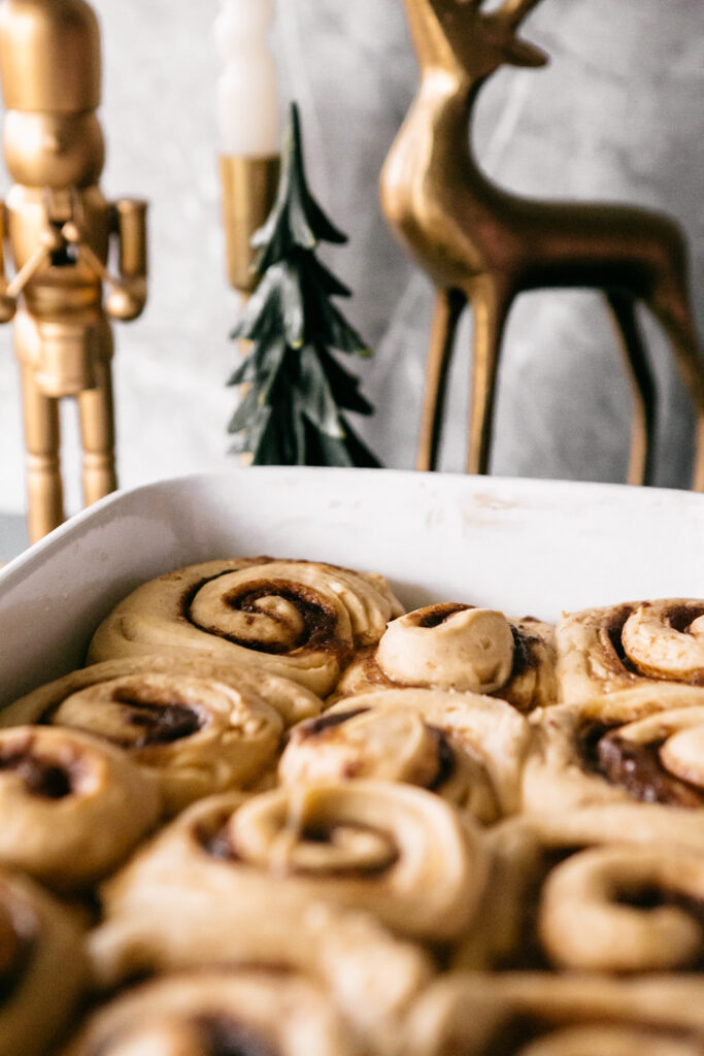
Tip to tip, the cinnamon roll at (339, 853) measures about 82 millimetres.
The green ceramic christmas tree appears at a camera distance of 541 millimetres.
distance from the cinnamon roll at (339, 853) to the gold candle holder at (246, 211) is roughly 298 millimetres
The range from the camera to the gold candle holder is 561 millimetres.
